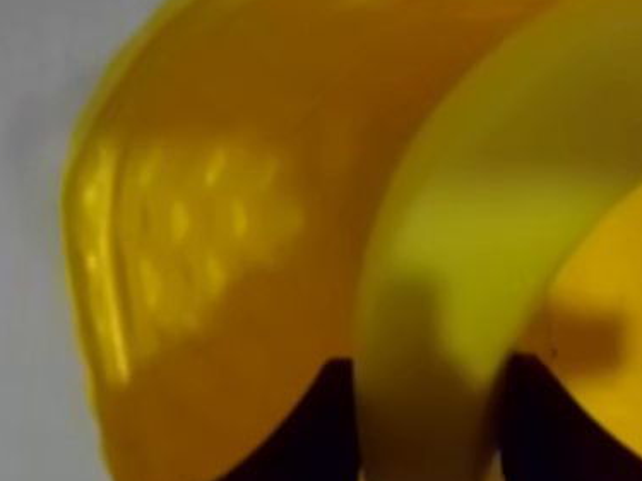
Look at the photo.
The real-world distance between the point at column 620, row 372 and the yellow basket located at column 189, row 269 is approximately 138 mm.
The depth of the yellow basket located at column 189, row 269 is 186 mm.
From the viewpoint of this photo, the point at column 235, row 137 is 189 mm away.
The point at column 153, row 451 sits 168 mm from the camera.
From the viewpoint of this photo, the point at column 213, row 295 is 192 mm away.
The camera sees the point at column 620, row 372 at a depth of 196 mm.
A straight line from the point at column 208, row 214 to the point at column 259, row 370 would be 50 mm long.
The point at column 208, row 214 has a depth from the camera of 189 mm.
